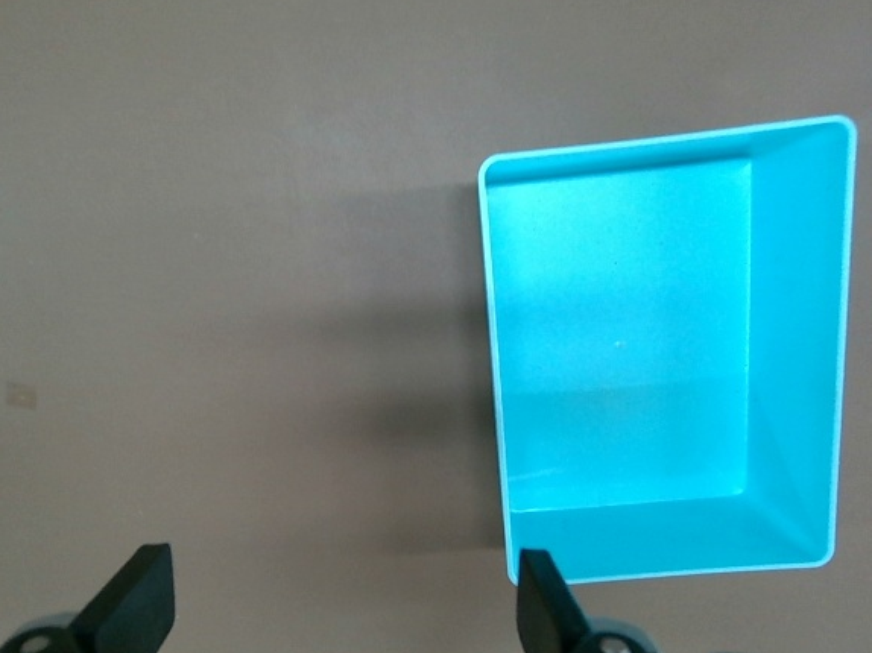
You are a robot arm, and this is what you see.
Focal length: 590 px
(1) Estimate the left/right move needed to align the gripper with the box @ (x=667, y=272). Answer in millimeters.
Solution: 248 mm to the right.
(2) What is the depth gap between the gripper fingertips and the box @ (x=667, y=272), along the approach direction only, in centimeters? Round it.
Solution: 34 cm.
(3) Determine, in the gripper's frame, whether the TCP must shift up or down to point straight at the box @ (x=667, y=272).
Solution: Up.
